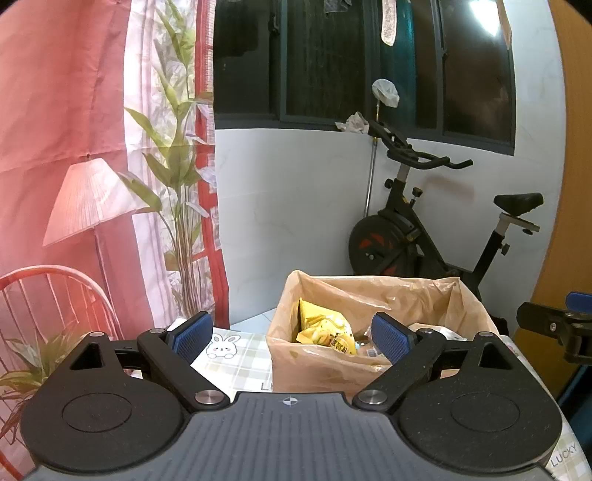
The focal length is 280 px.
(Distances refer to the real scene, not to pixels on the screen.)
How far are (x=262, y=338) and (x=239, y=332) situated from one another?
0.197 feet

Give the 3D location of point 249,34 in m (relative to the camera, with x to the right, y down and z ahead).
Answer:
(-0.216, -1.143, 1.126)

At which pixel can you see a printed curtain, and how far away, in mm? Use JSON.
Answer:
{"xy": [74, 148], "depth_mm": 332}

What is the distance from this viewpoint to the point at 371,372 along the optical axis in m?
0.258

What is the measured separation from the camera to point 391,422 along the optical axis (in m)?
0.051

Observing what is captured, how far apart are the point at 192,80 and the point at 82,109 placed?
1.254 feet

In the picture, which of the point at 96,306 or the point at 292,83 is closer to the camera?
the point at 96,306

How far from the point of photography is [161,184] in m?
0.591

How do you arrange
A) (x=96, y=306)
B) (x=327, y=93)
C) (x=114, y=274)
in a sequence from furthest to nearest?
(x=327, y=93) → (x=114, y=274) → (x=96, y=306)

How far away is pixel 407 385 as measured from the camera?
63 millimetres

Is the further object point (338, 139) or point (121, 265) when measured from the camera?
point (338, 139)

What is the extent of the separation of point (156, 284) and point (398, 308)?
537 millimetres

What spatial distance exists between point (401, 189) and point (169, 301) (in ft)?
3.841

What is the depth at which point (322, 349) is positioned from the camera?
10.87 inches

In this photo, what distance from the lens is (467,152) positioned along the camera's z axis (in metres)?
1.179

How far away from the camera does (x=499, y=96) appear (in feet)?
3.197

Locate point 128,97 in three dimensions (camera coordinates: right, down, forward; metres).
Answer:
(-0.324, -0.308, 0.425)

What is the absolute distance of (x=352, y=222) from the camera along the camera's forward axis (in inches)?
68.18
